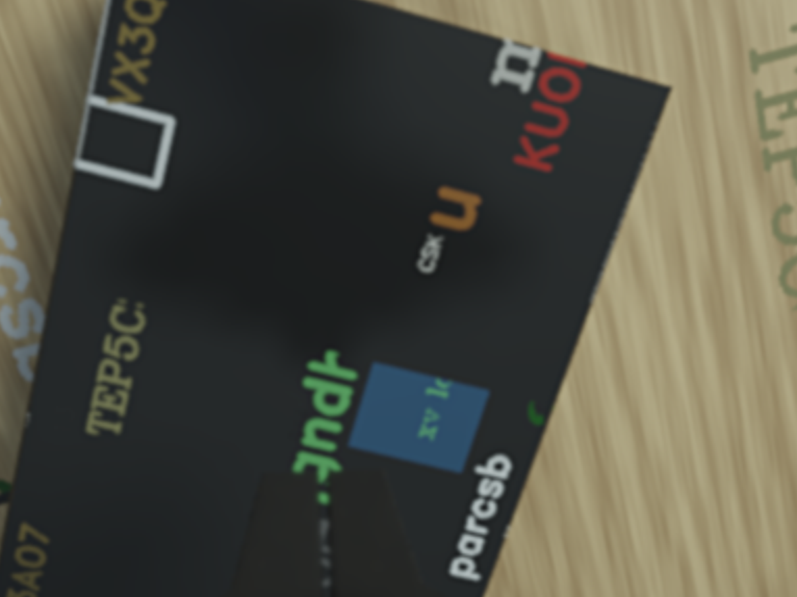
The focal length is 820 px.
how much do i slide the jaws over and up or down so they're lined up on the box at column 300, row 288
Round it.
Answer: Left by 0.00 m, up by 0.02 m.
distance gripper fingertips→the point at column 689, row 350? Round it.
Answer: 0.11 m.
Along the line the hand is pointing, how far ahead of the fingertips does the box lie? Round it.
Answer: 0.04 m.
